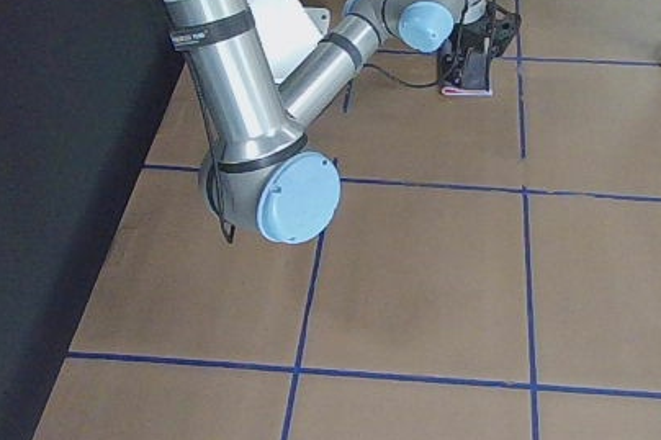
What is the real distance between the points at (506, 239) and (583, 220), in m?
0.162
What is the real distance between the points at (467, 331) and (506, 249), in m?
0.186
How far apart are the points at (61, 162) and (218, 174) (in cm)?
53.7
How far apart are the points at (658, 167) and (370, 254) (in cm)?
63.2
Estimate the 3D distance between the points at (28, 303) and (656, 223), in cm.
117.5
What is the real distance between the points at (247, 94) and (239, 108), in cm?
1.9
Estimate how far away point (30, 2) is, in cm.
98.3
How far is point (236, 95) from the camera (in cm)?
68.3
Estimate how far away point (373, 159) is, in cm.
128.1
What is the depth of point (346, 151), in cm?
129.8
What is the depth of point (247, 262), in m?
1.139
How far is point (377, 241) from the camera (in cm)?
116.6
